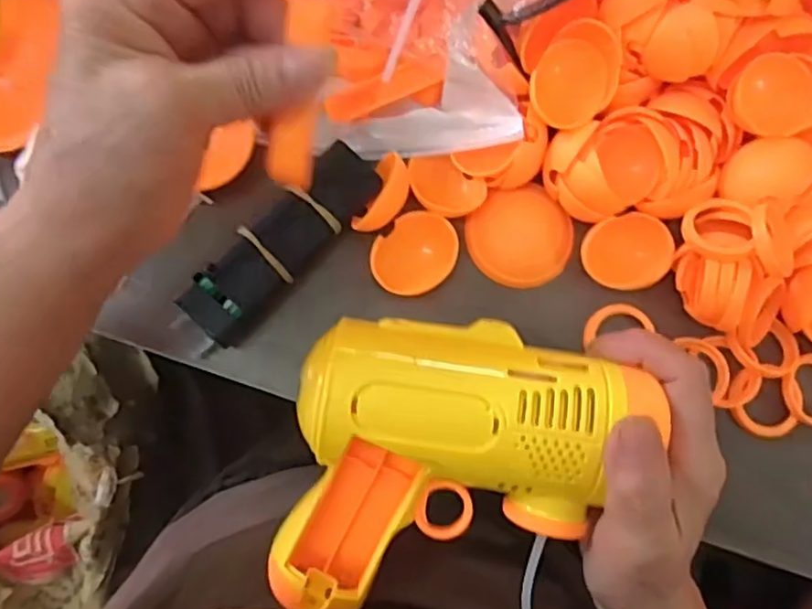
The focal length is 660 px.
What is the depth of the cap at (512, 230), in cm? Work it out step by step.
Endpoints: (463, 236), (575, 236)
True span ≈ 5.5 cm
Span in pixels = 575 - 463 = 112 px
Distance = focal length × true span / span in pixels = 660 × 5.5 / 112 = 32.4 cm
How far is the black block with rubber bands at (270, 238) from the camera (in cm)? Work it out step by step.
Endpoints: (200, 329), (369, 161)
True span ≈ 11.2 cm
Span in pixels = √((369 - 200)² + (329 - 161)²) = 238 px
Distance = focal length × true span / span in pixels = 660 × 11.2 / 238 = 31.1 cm
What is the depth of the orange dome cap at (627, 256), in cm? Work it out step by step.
Endpoints: (579, 251), (675, 251)
True span ≈ 4.7 cm
Span in pixels = 675 - 579 = 96 px
Distance = focal length × true span / span in pixels = 660 × 4.7 / 96 = 32.3 cm
